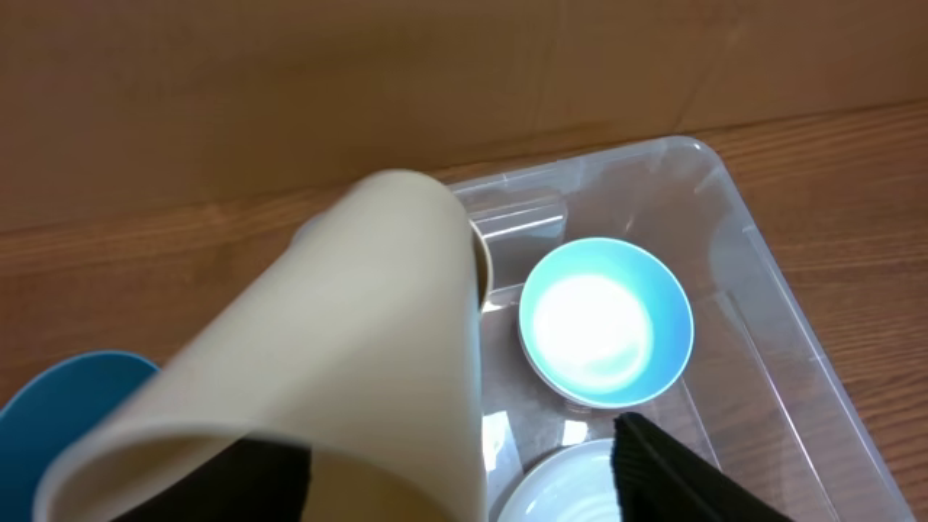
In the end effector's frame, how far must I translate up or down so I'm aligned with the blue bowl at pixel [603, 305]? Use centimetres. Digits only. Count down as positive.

11.5

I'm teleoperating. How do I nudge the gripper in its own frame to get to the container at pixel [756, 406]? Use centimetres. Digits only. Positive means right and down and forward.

[19.3, 15.0, 16.6]

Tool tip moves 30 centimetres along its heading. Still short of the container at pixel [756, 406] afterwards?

No

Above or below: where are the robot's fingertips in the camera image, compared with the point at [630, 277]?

Below

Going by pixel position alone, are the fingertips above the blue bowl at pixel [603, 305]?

No

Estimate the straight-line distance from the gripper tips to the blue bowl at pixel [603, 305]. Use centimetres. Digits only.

28.4

